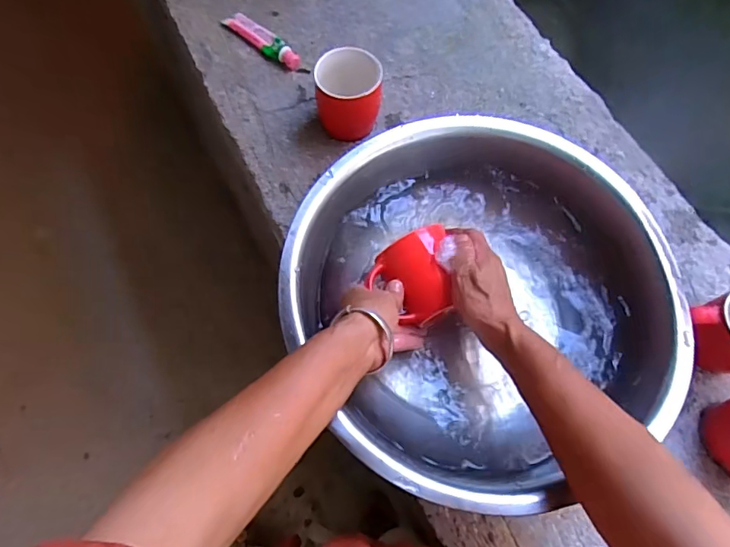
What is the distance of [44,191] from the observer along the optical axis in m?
1.565

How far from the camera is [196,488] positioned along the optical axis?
271 millimetres

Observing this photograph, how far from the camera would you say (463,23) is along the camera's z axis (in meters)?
0.706

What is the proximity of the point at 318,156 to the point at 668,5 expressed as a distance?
188.6 cm

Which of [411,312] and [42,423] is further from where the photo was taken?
[42,423]

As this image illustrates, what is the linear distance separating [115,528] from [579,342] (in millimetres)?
422

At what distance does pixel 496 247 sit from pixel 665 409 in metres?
0.213

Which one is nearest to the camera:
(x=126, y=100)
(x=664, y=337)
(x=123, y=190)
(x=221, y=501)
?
(x=221, y=501)

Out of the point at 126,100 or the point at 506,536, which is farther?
the point at 126,100

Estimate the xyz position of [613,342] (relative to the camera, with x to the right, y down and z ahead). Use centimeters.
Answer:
(24.3, 6.7, 47.7)

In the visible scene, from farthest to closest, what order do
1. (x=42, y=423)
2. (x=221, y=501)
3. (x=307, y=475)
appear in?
(x=42, y=423)
(x=307, y=475)
(x=221, y=501)

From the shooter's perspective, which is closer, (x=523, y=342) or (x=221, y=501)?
(x=221, y=501)

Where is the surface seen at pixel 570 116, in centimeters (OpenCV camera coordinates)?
(27.8, -21.2, 65.8)

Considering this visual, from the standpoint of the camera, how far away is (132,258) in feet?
5.205

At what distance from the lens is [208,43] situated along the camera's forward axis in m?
0.681

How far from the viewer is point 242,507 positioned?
0.290 meters

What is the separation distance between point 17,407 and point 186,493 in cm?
133.2

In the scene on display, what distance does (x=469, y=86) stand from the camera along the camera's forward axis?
26.08 inches

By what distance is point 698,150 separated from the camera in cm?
181.9

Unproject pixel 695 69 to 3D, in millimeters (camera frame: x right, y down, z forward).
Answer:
(1214, -750, 1791)

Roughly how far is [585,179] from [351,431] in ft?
1.116

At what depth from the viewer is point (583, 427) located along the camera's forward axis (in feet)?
1.111

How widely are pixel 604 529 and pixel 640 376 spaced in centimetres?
17.0
